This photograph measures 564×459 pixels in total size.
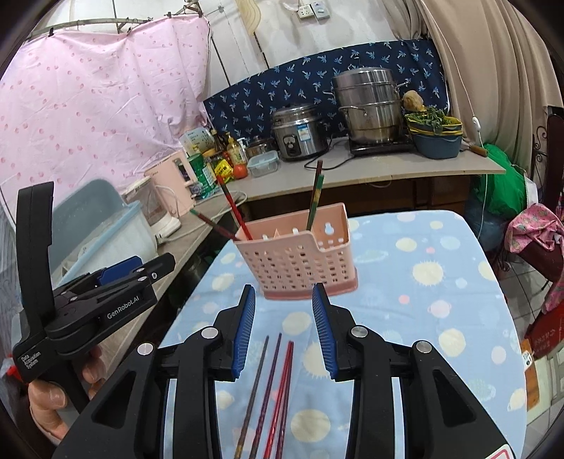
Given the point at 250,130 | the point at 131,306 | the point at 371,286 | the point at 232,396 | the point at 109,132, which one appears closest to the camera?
the point at 131,306

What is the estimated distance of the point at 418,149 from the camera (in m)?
0.71

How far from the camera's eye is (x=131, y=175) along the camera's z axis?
74.4 centimetres

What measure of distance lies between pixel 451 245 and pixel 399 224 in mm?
144

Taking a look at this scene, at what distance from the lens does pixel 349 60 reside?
32.60 inches

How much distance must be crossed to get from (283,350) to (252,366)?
0.197ft

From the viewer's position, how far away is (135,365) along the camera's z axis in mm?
53

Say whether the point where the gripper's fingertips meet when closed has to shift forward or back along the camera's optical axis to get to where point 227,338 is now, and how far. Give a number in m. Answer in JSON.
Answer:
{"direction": "back", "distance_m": 0.052}

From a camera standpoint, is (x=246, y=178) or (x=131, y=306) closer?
(x=131, y=306)

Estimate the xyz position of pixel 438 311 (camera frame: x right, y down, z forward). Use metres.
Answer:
(0.246, 0.117, 0.270)

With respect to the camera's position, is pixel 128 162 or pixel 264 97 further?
pixel 264 97

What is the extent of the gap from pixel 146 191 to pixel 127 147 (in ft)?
0.93

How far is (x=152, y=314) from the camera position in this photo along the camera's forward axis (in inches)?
28.79

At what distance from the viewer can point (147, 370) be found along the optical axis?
0.173 ft

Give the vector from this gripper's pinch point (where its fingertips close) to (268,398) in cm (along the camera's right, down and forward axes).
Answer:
(-2.4, 20.0, 12.9)

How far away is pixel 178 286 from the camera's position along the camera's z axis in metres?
0.75

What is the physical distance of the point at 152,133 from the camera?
831 millimetres

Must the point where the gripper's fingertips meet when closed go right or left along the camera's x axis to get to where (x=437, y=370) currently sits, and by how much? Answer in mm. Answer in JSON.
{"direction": "right", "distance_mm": 52}

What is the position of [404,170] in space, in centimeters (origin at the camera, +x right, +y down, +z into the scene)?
(40.9, -22.6, 63.3)

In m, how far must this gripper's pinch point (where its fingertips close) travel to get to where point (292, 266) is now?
0.23

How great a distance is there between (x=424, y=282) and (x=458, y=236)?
0.548 feet

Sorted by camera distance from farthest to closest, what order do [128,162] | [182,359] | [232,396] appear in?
[128,162]
[232,396]
[182,359]

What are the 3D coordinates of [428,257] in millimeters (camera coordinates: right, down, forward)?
(287, 40, 363)

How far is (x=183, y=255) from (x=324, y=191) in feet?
1.84

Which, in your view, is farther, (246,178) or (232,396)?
(246,178)

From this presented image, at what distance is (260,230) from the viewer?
1.319 ft

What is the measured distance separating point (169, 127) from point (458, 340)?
1384 millimetres
